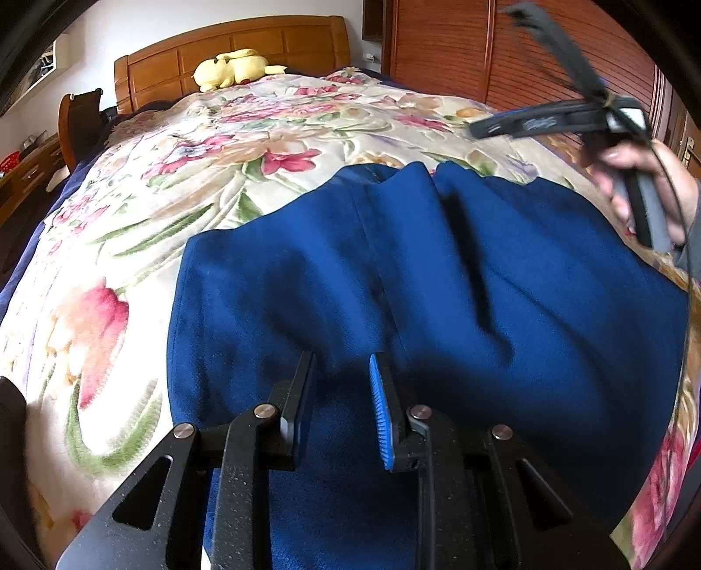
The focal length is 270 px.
further back: pixel (231, 132) or pixel (426, 75): pixel (426, 75)
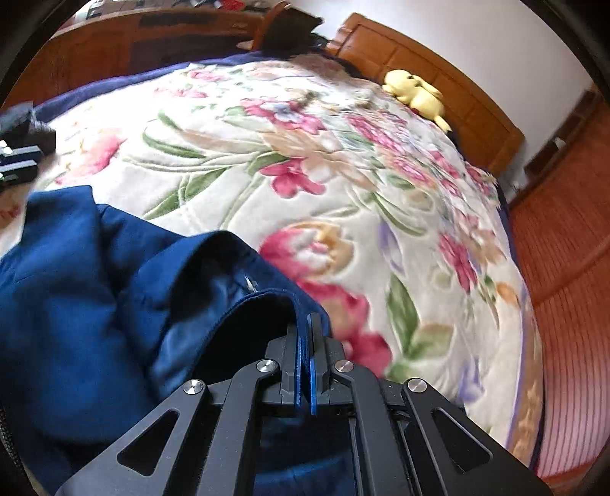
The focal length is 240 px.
further back: pixel (421, 115) or pixel (174, 79): pixel (421, 115)
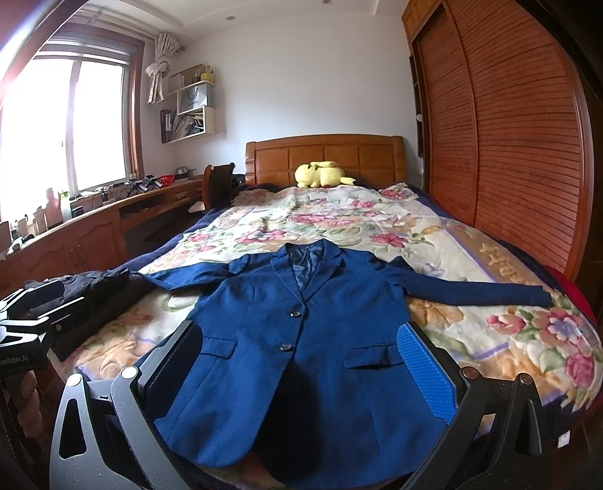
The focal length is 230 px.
further back: pixel (205, 180) or pixel (397, 372): pixel (205, 180)
